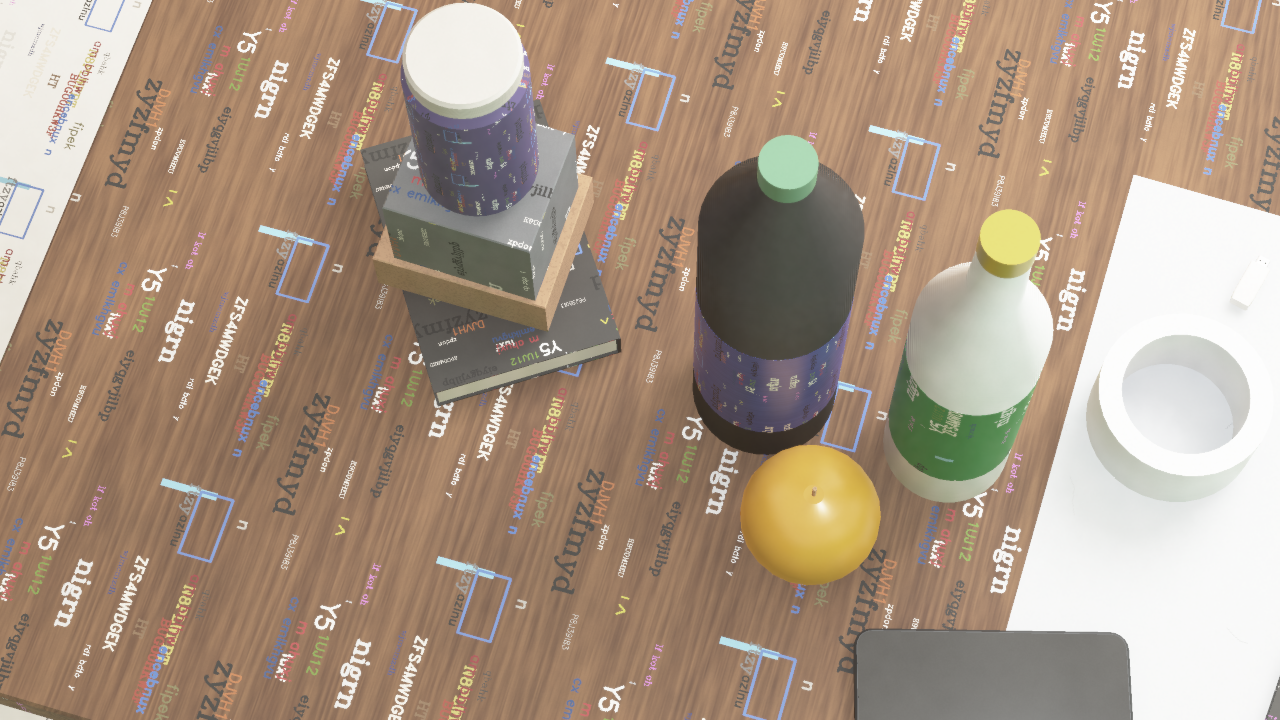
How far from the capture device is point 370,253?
1558mm

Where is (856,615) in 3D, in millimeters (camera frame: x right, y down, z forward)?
(128, 151, 1469)

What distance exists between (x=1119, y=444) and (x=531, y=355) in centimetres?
35.5

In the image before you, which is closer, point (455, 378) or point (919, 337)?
point (919, 337)

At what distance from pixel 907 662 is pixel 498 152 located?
385mm

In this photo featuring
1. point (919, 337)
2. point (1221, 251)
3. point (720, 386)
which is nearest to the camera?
point (919, 337)

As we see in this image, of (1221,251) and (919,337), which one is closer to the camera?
(919,337)

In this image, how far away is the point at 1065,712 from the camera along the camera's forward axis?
1.44 meters

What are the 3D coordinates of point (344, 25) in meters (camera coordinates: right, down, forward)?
(-0.193, -0.218, 1.619)

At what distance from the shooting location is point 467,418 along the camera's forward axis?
4.976 ft

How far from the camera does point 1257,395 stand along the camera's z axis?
1.47 metres

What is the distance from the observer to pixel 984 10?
1619 millimetres

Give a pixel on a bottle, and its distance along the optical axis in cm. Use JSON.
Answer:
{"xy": [774, 297], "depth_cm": 128.8}

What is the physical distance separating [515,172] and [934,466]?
298 mm

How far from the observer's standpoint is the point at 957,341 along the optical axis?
1304 millimetres

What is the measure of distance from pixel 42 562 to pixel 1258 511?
28.72 inches

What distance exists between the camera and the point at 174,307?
60.85 inches

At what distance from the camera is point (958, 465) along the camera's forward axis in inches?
56.36
